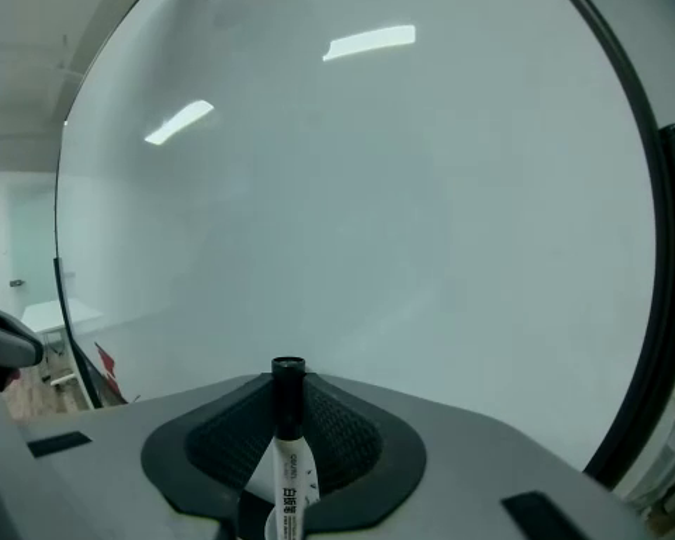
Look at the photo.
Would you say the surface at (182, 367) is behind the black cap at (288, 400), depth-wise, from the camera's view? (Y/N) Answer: Y.
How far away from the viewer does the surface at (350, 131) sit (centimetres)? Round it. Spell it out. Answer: Nine centimetres.
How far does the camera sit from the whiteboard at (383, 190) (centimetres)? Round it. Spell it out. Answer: Nine centimetres.
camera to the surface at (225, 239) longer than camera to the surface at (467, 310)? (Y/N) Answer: Y.
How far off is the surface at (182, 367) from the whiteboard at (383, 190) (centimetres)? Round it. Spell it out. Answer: Twenty-one centimetres.
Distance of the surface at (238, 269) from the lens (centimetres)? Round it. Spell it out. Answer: Eleven centimetres.
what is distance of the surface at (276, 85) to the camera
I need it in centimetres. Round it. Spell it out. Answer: Nine centimetres.
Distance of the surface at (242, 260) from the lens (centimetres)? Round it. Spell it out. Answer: Eleven centimetres.
